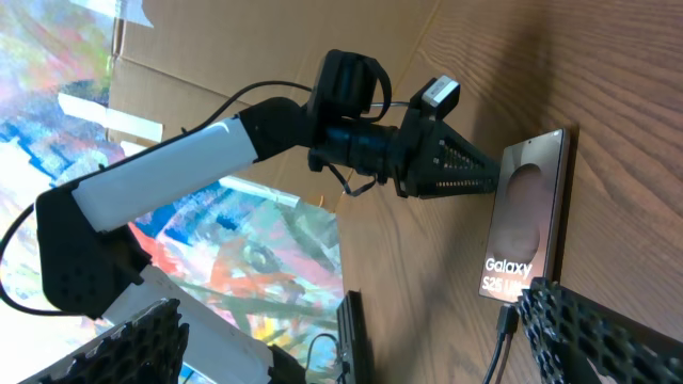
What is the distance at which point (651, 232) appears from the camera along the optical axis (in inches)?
8.82

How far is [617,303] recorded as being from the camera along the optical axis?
0.230m

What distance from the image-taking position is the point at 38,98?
812mm

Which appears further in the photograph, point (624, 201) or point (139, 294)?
point (139, 294)

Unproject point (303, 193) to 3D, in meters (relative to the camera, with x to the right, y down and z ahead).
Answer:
(-0.097, 0.009, 0.967)

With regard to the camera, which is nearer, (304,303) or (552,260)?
(552,260)

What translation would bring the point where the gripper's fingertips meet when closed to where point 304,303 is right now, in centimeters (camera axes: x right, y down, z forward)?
(-11.5, 35.2, 109.1)

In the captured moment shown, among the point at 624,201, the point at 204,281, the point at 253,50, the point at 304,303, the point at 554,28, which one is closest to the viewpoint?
the point at 624,201

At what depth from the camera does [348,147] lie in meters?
0.378

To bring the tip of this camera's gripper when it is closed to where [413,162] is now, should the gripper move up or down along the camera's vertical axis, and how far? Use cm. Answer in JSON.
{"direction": "up", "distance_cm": 6.3}

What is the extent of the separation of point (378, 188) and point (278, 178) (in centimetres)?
34.3

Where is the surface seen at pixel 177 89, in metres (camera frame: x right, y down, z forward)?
(-0.372, -0.235, 0.799)

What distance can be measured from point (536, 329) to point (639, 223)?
21.4cm

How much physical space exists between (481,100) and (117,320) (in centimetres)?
48.6

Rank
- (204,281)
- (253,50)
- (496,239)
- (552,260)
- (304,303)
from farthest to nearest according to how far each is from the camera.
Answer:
(304,303) > (204,281) > (253,50) > (496,239) > (552,260)

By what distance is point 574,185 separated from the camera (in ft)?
0.942

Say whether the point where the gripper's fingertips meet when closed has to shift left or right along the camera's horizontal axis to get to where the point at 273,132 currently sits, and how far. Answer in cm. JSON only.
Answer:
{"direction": "left", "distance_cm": 6.6}

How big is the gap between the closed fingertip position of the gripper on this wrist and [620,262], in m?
0.240

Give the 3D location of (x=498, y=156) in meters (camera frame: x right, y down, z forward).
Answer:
(0.180, -0.039, 0.388)

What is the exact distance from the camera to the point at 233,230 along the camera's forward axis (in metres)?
1.017

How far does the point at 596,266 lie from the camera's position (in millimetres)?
250

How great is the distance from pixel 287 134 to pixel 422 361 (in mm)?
302

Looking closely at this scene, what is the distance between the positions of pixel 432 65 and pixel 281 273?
0.772 meters

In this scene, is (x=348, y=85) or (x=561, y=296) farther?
(x=348, y=85)

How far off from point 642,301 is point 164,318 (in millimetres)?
272

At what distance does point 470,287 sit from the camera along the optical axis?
36.7cm

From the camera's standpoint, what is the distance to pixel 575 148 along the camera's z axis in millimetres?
297
